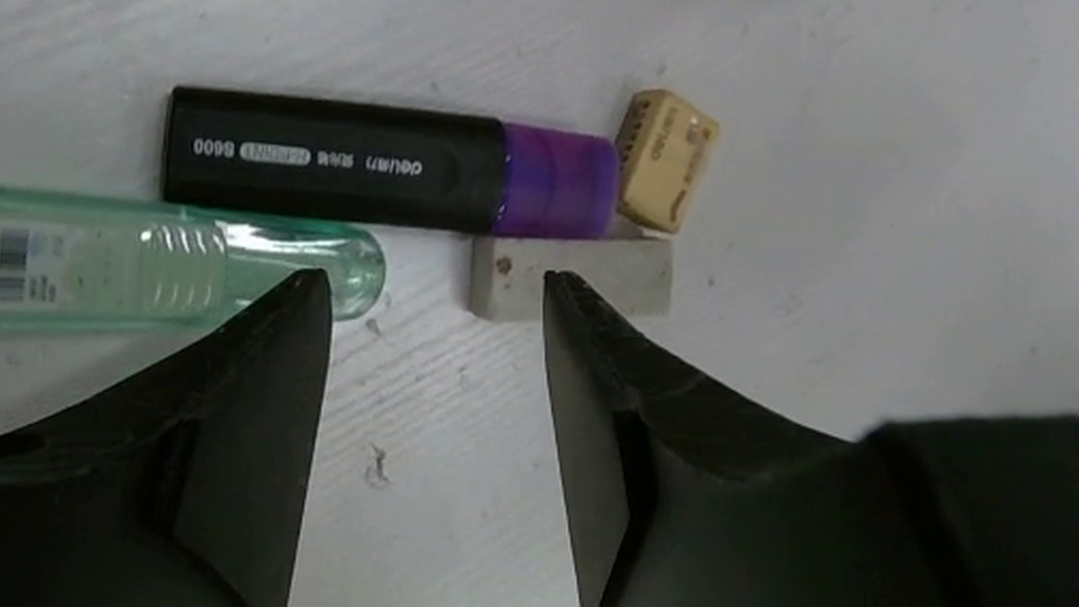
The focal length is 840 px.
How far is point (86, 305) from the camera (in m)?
0.157
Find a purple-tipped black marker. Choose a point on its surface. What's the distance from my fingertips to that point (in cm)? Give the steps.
Where the fingertips would meet: at (430, 288), depth: about 14.9 cm
Purple-tipped black marker: at (241, 152), depth: about 16.8 cm
Forward = object depth - fingertip depth = 16.8 - 14.9 = 1.9 cm
Right of the fingertips: about -3.9 cm
Down from the fingertips: about -2.5 cm
Distance = sqrt(forward^2 + right^2 + down^2) = sqrt(1.9^2 + (-3.9)^2 + (-2.5)^2) = 5.0 cm
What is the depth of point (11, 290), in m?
0.151
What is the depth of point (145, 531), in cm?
6.7
